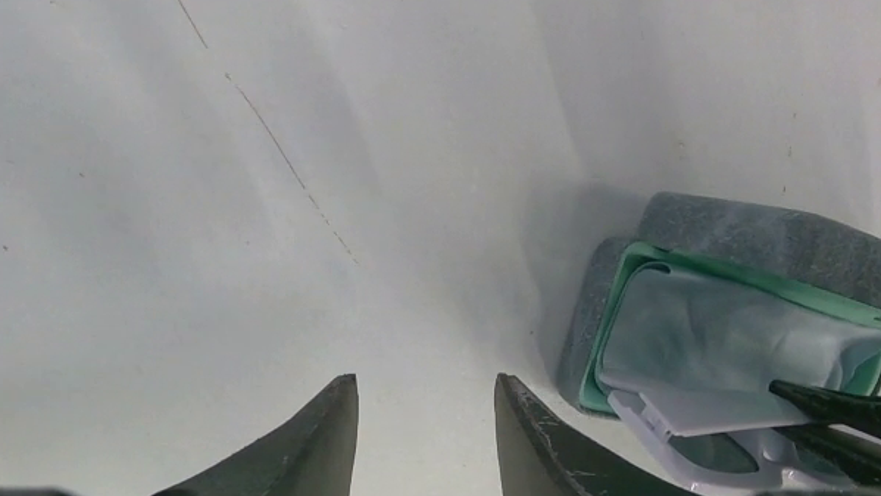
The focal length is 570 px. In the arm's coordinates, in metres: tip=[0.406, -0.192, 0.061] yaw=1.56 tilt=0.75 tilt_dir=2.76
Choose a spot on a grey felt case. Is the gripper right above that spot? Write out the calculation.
Grey felt case: at (803, 248)
Spot straight below the gripper: (381, 343)
Gap right in the picture ≈ 0.087 m
Gap up in the picture ≈ 0.035 m
Picture right, in the arm's axes = (cos(yaw), sin(yaw)) = (cos(1.56), sin(1.56)) = (0.011, 1.000)
Picture up, in the arm's axes = (-sin(yaw), cos(yaw)) = (-1.000, 0.011)
Move = gap right × picture right + gap up × picture up = 0.087 × (0.011, 1.000) + 0.035 × (-1.000, 0.011) = (-0.034, 0.087) m
Goal = tip + move = (0.406, -0.192) + (-0.034, 0.087) = (0.372, -0.105) m
Length of the move = √((-0.034)² + 0.087²) = 0.093 m
Lined up (within 0.02 m)? 0.093 ≥ 0.02, so no
